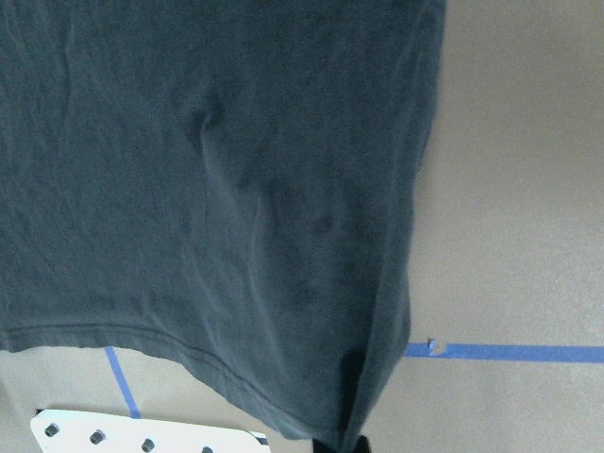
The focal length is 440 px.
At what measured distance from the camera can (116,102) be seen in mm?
271

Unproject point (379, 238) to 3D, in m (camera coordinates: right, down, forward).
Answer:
(0.041, 0.007, 0.231)

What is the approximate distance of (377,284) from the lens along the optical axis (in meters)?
0.23

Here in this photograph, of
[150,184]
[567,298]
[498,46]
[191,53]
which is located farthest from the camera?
[150,184]

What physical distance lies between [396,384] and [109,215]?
224 millimetres

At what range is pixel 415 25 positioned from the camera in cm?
20.1

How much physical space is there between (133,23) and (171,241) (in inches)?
5.24

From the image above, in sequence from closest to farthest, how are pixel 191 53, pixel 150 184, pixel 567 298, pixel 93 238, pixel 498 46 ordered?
pixel 498 46 → pixel 567 298 → pixel 191 53 → pixel 150 184 → pixel 93 238

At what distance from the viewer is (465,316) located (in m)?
0.24

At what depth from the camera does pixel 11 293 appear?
14.47 inches

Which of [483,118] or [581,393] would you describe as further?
[581,393]

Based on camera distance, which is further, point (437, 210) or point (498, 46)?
point (437, 210)

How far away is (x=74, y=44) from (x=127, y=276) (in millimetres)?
155

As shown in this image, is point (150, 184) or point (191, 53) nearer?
point (191, 53)

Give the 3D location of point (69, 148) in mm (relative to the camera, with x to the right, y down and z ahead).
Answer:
(-160, -53, 299)

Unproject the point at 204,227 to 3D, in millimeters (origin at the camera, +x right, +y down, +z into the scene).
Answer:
(-62, 2, 273)

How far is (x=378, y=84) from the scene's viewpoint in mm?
213

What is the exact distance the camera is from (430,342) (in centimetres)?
25.6

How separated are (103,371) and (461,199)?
329mm

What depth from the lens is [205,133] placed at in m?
0.25

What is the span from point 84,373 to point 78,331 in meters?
0.06

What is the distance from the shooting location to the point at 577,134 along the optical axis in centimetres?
19.5

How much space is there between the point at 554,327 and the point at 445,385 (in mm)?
71
